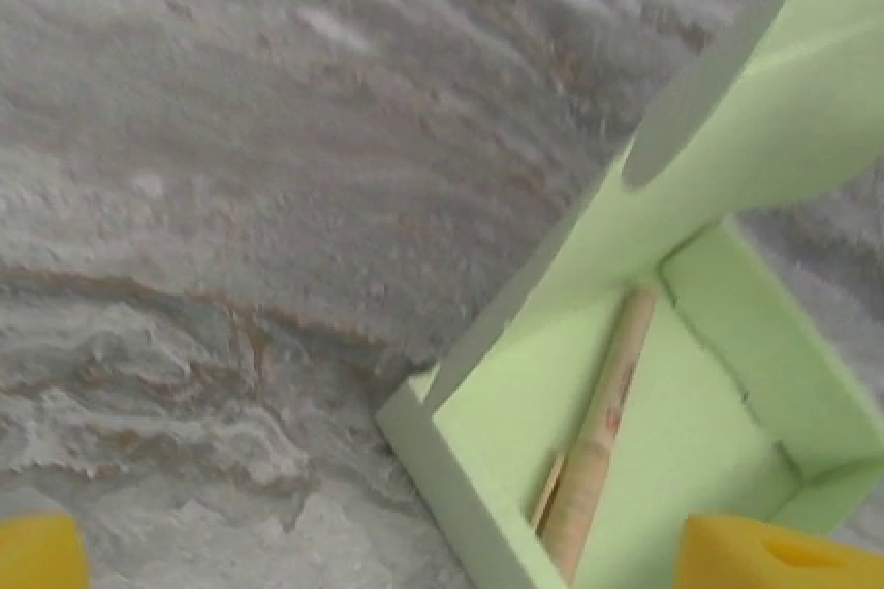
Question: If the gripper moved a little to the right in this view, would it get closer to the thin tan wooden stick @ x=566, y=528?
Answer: yes

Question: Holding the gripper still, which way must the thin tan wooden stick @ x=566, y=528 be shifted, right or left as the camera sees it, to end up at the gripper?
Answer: left

